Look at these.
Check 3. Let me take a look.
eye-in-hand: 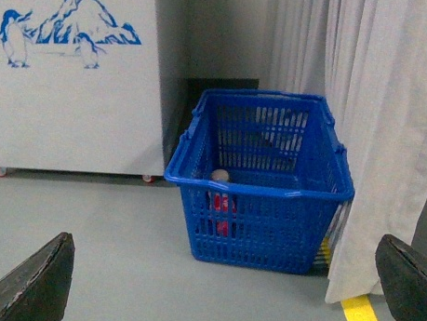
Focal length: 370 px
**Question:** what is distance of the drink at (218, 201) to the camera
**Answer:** 70.9 centimetres

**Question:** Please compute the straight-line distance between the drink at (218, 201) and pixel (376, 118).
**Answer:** 31.0 centimetres

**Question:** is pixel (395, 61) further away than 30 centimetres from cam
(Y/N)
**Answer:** Y

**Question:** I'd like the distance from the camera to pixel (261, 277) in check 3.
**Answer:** 78.1 centimetres

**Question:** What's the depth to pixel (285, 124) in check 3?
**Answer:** 97.8 centimetres

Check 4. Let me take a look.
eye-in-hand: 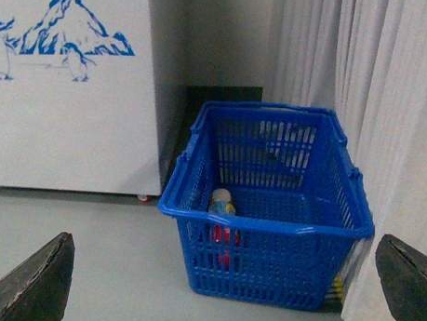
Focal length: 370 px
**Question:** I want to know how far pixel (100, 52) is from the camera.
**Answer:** 72.4 centimetres

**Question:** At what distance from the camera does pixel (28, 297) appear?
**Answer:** 7.4 centimetres

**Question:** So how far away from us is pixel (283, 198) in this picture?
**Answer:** 96.4 centimetres

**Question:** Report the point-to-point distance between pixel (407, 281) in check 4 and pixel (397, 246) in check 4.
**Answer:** 0.9 centimetres

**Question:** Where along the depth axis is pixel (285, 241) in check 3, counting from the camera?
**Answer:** 73.7 centimetres

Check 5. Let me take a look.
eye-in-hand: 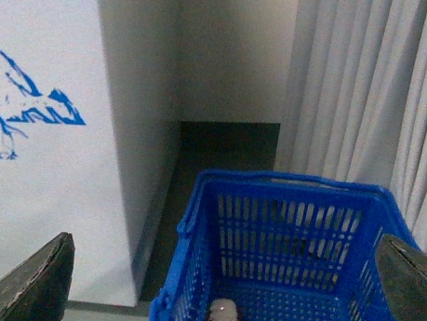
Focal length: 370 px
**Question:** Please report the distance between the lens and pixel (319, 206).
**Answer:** 62.1 centimetres

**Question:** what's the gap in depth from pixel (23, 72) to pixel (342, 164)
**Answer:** 31.5 centimetres

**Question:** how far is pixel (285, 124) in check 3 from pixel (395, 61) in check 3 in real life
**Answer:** 48.4 centimetres

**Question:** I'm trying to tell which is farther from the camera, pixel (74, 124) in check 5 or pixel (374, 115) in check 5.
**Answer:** pixel (374, 115) in check 5

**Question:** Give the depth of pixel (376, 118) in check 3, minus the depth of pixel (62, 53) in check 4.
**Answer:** -18.5 centimetres

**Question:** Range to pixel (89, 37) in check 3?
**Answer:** 76.9 centimetres

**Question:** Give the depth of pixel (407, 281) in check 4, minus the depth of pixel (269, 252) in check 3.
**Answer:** -67.1 centimetres

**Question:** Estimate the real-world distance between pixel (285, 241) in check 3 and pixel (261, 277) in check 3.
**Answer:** 10.6 centimetres

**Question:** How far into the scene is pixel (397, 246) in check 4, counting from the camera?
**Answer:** 9.5 centimetres

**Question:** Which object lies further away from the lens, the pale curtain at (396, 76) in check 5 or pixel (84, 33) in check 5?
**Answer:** the pale curtain at (396, 76) in check 5

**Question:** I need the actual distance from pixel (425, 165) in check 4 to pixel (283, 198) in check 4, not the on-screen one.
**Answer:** 51.6 centimetres

